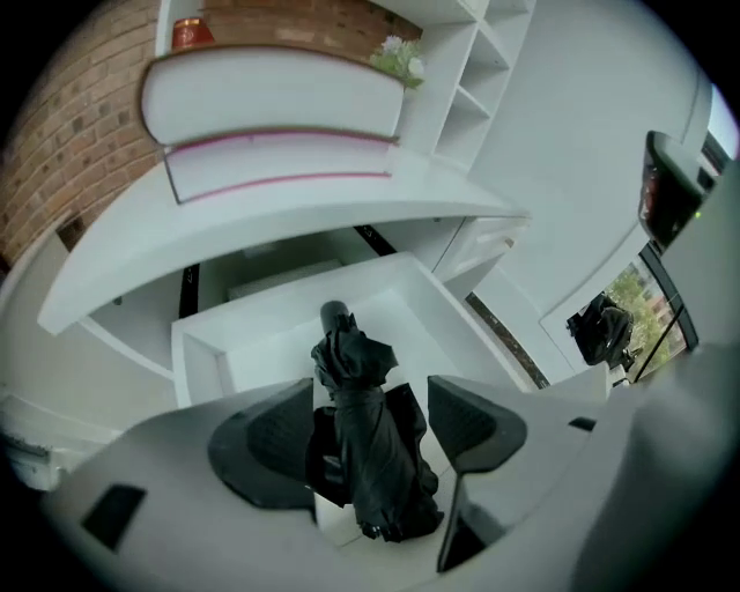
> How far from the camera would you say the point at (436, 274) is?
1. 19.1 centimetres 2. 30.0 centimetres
2
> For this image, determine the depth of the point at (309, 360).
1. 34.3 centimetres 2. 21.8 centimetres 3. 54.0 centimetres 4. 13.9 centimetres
2
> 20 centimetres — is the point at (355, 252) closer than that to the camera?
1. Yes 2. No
2
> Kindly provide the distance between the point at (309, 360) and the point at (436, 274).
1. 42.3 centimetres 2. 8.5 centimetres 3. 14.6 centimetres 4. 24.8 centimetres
4
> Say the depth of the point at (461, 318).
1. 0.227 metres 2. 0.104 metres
1
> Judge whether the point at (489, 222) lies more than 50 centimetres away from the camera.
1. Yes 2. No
2
